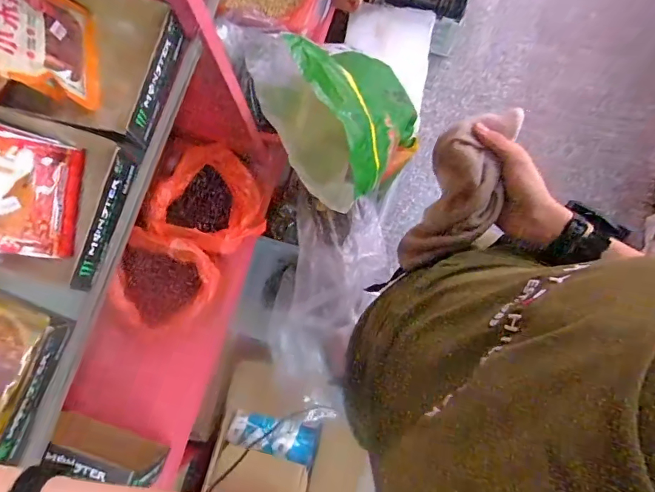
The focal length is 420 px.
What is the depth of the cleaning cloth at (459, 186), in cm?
52.1
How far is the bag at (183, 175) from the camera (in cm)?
91.9
